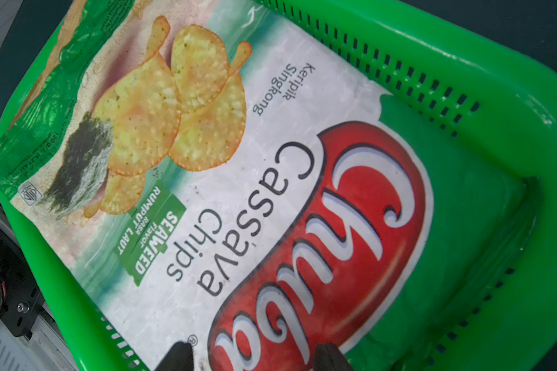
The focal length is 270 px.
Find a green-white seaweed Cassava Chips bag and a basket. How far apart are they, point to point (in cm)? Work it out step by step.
Green-white seaweed Cassava Chips bag: at (261, 214), depth: about 13.6 cm
Basket: at (493, 99), depth: about 13.3 cm
Gap in the image plane: about 12.6 cm
Depth gap = 13.6 - 13.3 = 0.3 cm
Straight-line distance = sqrt(gap in the image plane^2 + depth gap^2) = sqrt(12.6^2 + 0.3^2) = 12.6 cm
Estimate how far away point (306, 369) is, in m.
0.123
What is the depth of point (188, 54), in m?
0.163
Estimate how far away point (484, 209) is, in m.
0.121
